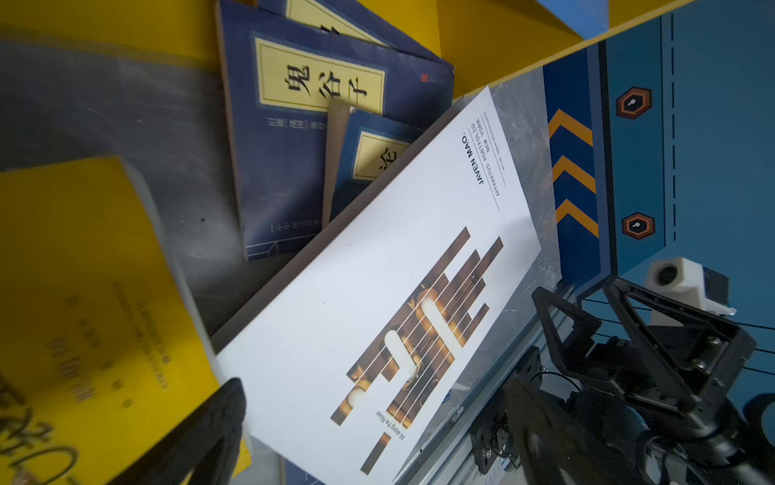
Query: A person stands opposite the camera, facing it. Is 'reach right from the yellow book at pixel (x=106, y=369)' the right advice for getting the white book at pixel (x=364, y=329)? Answer in JSON.
Result: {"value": "no"}
Query: Which way, right or left in the camera's view, would the yellow book at pixel (x=106, y=369) move if kicked on the side turned toward the white book at pixel (x=364, y=329)? Answer in JSON.
Result: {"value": "left"}
Query: If a portrait-mode effect kept the foreground crisp and blurred the background, which of the white book at pixel (x=364, y=329) or the yellow book at pixel (x=106, y=369) would end up blurrier? Answer in JSON.
Result: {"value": "the white book"}
